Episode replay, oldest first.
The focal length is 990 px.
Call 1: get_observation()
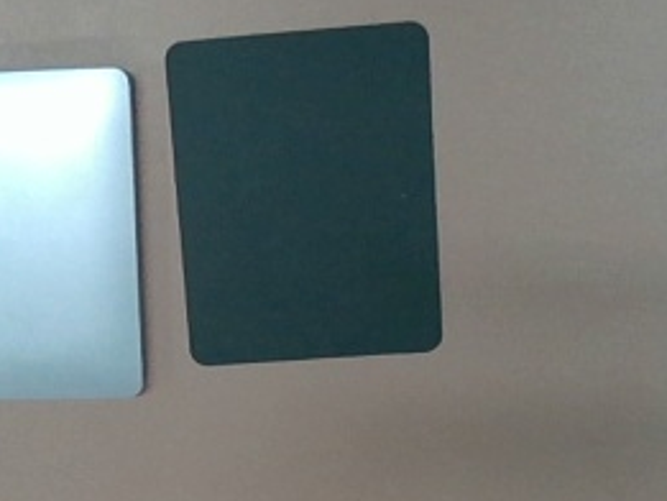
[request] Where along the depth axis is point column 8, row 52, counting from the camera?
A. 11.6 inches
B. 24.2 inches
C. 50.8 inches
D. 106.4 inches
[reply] B.
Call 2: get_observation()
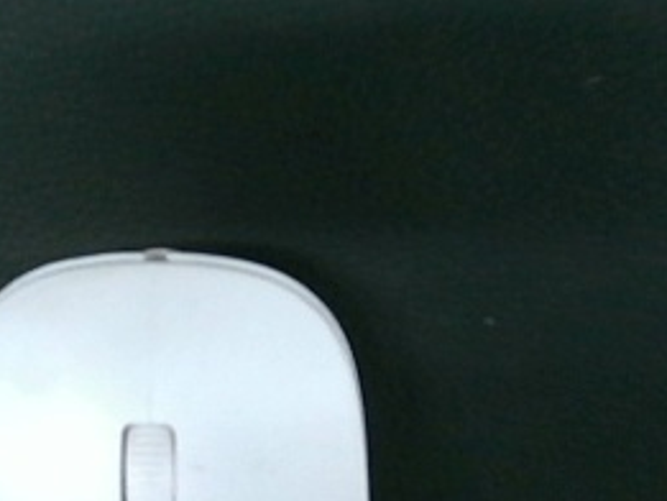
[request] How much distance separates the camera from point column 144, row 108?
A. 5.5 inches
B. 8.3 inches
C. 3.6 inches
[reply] A.
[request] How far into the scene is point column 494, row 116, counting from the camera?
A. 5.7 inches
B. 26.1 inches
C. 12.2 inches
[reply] A.
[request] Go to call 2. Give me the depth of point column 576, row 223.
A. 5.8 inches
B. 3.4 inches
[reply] A.
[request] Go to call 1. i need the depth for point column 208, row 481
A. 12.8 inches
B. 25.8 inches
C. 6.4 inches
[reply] B.
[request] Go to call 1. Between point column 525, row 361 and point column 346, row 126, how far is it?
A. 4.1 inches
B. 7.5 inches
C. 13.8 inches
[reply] B.
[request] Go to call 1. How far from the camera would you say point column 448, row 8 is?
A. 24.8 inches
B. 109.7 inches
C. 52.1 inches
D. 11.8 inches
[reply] A.
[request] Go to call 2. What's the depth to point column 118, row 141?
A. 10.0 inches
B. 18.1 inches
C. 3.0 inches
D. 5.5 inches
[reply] D.
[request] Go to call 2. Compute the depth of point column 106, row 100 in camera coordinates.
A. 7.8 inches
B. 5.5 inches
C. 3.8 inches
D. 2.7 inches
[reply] B.
